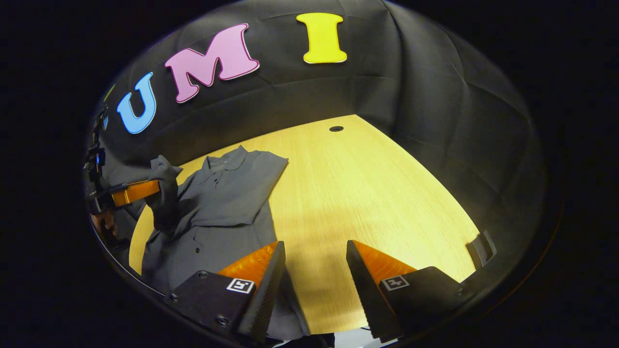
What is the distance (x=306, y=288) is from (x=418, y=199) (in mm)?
268

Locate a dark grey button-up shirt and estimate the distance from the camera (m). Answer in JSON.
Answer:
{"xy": [227, 194], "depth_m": 0.367}

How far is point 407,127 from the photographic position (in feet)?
1.720

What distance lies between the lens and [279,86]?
465 mm

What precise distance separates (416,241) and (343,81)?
0.621 metres

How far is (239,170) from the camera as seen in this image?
0.454 meters

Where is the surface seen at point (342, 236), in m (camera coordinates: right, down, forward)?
(0.052, 0.110, 0.237)

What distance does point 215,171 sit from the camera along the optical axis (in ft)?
1.608

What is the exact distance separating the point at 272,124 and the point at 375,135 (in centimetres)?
41.4

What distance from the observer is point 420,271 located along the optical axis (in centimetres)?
6.1

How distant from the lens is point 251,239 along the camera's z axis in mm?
253

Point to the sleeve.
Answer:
(164, 194)

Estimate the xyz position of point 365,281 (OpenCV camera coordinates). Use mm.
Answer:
(37, 79, 77)

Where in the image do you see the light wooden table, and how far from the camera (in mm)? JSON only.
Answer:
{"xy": [367, 188], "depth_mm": 306}

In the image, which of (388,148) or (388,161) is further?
(388,148)

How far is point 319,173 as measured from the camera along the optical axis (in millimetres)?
376

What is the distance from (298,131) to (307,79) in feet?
0.800

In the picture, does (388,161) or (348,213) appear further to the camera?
(388,161)

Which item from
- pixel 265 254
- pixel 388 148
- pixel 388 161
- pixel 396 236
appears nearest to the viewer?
pixel 265 254

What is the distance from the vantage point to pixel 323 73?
0.448 m
